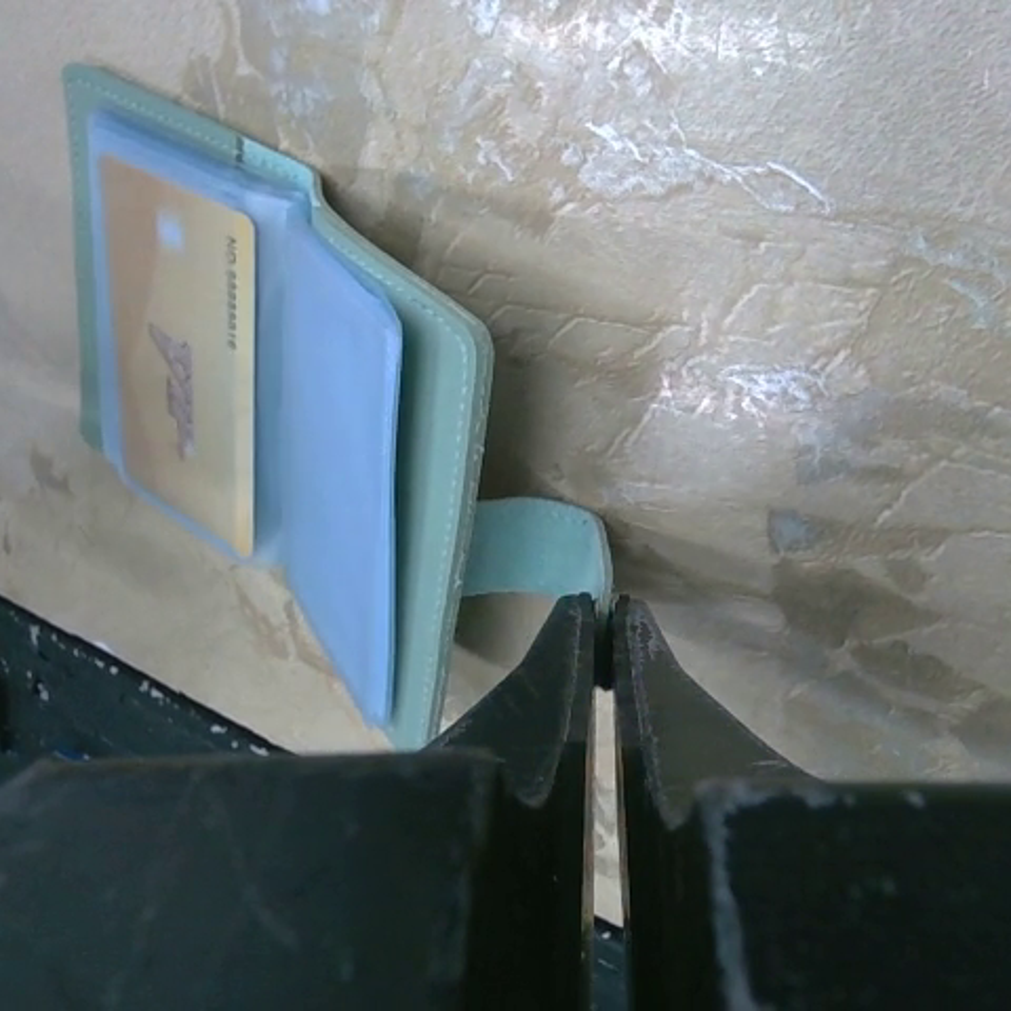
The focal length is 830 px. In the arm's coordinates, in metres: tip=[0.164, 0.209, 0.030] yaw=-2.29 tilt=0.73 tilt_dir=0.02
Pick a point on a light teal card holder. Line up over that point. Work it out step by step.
Light teal card holder: at (456, 548)
Where the gripper would land: (661, 577)
Error right in the picture: about -0.024 m
Error up in the picture: about 0.012 m
Picture right, in the arm's axes = (cos(yaw), sin(yaw)) = (cos(-2.29), sin(-2.29)) = (-0.659, -0.752)
Picture up, in the arm's axes = (-sin(yaw), cos(yaw)) = (0.752, -0.659)
Move = error right * picture right + error up * picture up = -0.024 * (-0.659, -0.752) + 0.012 * (0.752, -0.659) = (0.025, 0.010) m
Target = tip + move = (0.164, 0.209) + (0.025, 0.010) = (0.189, 0.219) m
Length of the move = sqrt(0.025^2 + 0.010^2) = 0.027 m
Lined up to begin with (within 0.02 m)? 0.027 >= 0.02, so no
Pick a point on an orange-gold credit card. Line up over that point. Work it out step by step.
Orange-gold credit card: at (180, 247)
Where the gripper would land: (661, 577)
Error right in the picture: about -0.109 m
Error up in the picture: about 0.061 m
Picture right, in the arm's axes = (cos(yaw), sin(yaw)) = (cos(-2.29), sin(-2.29)) = (-0.659, -0.752)
Picture up, in the arm's axes = (-sin(yaw), cos(yaw)) = (0.752, -0.659)
Move = error right * picture right + error up * picture up = -0.109 * (-0.659, -0.752) + 0.061 * (0.752, -0.659) = (0.118, 0.042) m
Target = tip + move = (0.164, 0.209) + (0.118, 0.042) = (0.282, 0.251) m
Length of the move = sqrt(0.118^2 + 0.042^2) = 0.125 m
Lined up to begin with (within 0.02 m)? 0.125 >= 0.02, so no
